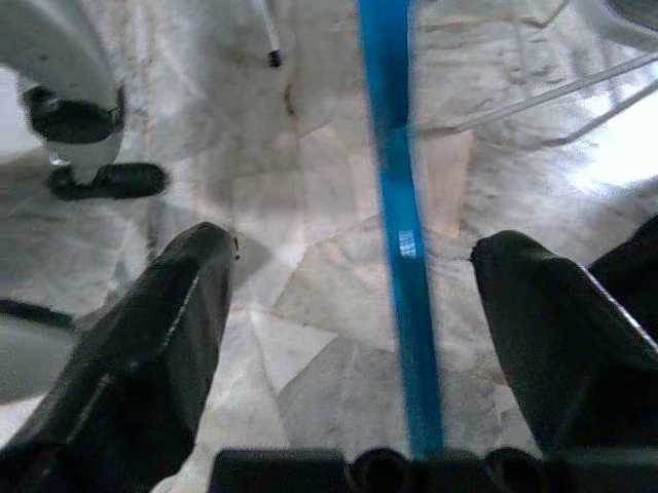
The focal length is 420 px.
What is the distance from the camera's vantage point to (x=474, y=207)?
0.97 metres

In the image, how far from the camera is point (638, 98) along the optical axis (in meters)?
0.91

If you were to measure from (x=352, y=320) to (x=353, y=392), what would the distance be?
0.14 m

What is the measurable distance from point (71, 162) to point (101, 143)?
9.7cm

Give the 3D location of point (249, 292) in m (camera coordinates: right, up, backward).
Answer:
(-0.148, -0.092, -0.769)

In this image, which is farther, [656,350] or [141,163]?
[141,163]

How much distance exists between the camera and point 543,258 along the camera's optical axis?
0.257 ft

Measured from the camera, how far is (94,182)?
69.3 cm

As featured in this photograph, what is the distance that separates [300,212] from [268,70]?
319 mm

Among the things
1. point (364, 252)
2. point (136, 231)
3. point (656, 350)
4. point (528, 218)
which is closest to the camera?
point (656, 350)

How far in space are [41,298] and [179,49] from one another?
533 mm

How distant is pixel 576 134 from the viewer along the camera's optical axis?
1.10 metres

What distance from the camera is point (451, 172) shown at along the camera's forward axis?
972 mm

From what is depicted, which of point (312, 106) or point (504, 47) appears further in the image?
point (504, 47)

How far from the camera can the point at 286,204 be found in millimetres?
826

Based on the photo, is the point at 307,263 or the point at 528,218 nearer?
the point at 307,263

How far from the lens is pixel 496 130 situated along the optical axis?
1043 mm

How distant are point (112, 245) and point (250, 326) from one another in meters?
0.28

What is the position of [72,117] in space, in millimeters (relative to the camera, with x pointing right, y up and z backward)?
(-282, 137, -453)

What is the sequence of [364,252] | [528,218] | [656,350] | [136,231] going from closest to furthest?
1. [656,350]
2. [136,231]
3. [364,252]
4. [528,218]

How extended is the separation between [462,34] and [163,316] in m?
1.20

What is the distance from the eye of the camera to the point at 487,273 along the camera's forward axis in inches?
3.69

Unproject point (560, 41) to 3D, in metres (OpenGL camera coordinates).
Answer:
(0.672, 0.584, -1.197)
